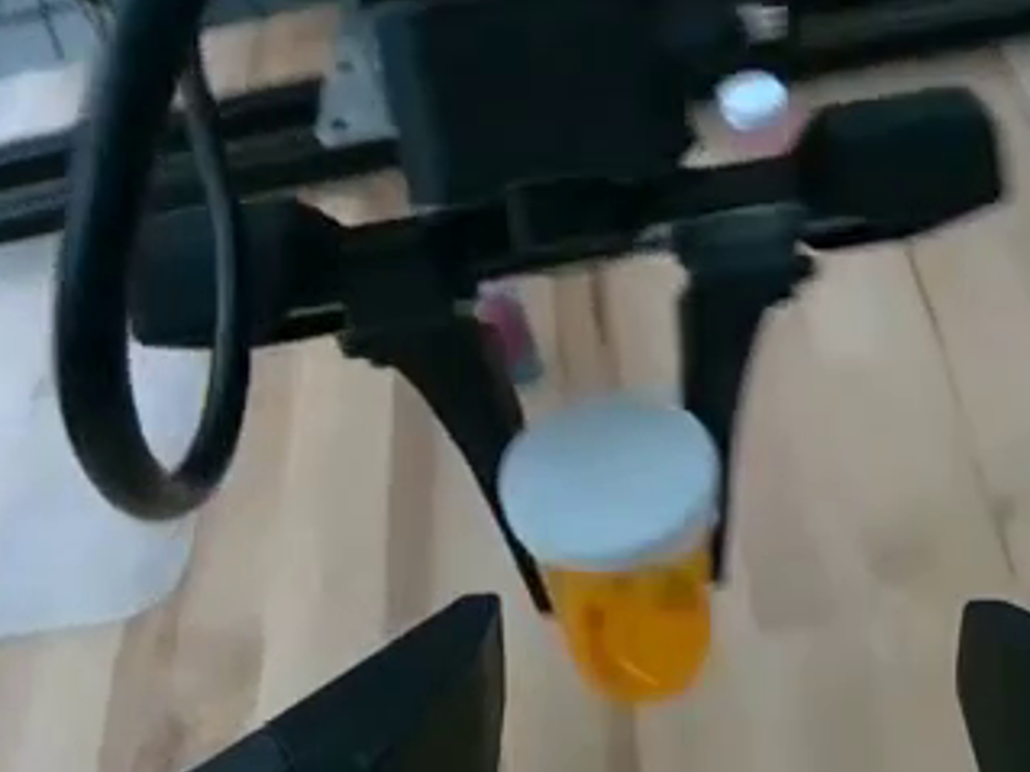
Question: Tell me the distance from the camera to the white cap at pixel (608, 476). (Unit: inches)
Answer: 8

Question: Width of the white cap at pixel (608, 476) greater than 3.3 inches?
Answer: No

